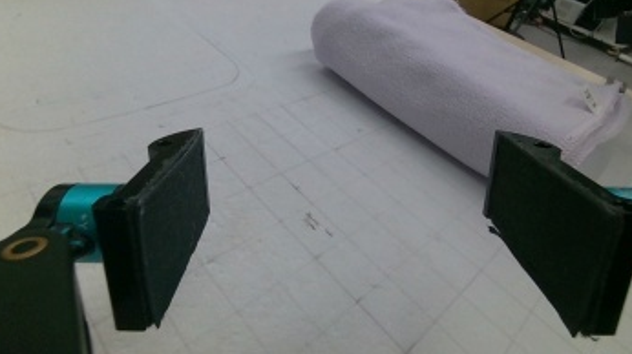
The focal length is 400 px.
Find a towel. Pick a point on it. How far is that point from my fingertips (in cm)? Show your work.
Where the fingertips would meet: at (342, 161), depth ≈ 11.4 cm
Towel: at (455, 81), depth ≈ 22.9 cm
Forward = object depth - fingertip depth = 22.9 - 11.4 = 11.5 cm
Right of the fingertips ≈ 7.5 cm
Down from the fingertips ≈ -3.9 cm
Straight-line distance = √(forward² + right² + down²) = √(11.5² + 7.5² + (-3.9)²) = 14.3 cm
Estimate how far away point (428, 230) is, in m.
0.191
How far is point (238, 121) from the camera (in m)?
0.229
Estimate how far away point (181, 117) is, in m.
0.221
